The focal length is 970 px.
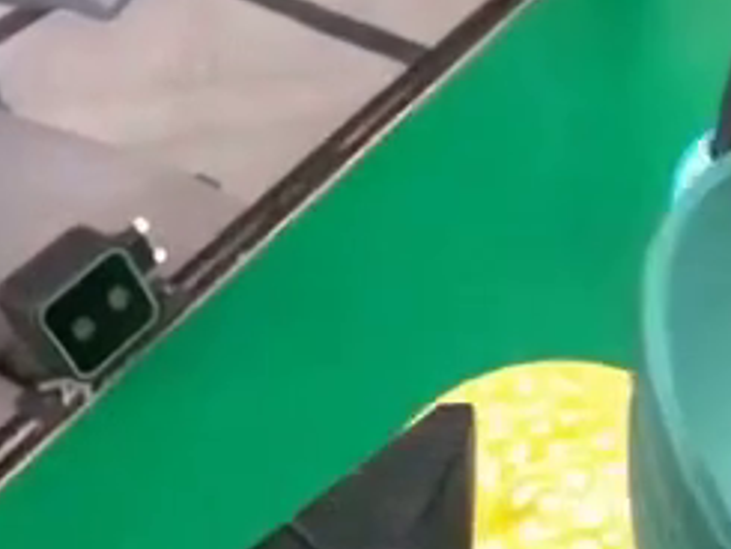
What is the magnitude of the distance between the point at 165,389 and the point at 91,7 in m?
0.50

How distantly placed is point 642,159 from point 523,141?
62 mm

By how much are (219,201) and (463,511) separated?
0.73 meters

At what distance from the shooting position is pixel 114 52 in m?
2.28

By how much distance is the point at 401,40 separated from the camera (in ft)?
7.01

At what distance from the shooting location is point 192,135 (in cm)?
203.0

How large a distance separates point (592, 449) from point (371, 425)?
95 millimetres

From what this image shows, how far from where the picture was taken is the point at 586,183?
465mm

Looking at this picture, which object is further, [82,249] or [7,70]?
[7,70]

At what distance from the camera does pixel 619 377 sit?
1.034 ft

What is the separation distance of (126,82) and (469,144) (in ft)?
5.93

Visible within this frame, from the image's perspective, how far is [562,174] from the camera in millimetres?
471

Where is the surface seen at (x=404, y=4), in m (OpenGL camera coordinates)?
(0.097, 0.612, -2.249)

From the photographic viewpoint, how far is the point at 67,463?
40.6 centimetres

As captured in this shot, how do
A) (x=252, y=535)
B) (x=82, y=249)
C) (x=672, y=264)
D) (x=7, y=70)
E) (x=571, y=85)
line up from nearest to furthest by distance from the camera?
1. (x=672, y=264)
2. (x=252, y=535)
3. (x=82, y=249)
4. (x=571, y=85)
5. (x=7, y=70)

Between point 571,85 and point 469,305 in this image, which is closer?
point 469,305

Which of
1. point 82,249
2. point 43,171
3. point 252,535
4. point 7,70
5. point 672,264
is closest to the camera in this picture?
point 672,264

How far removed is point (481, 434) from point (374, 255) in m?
0.14

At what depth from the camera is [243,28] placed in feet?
7.48

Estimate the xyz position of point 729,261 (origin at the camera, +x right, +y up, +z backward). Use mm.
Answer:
(64, 3, -164)

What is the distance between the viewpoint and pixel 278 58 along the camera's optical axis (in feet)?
7.12

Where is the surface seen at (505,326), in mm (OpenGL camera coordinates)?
(61, -22, -413)
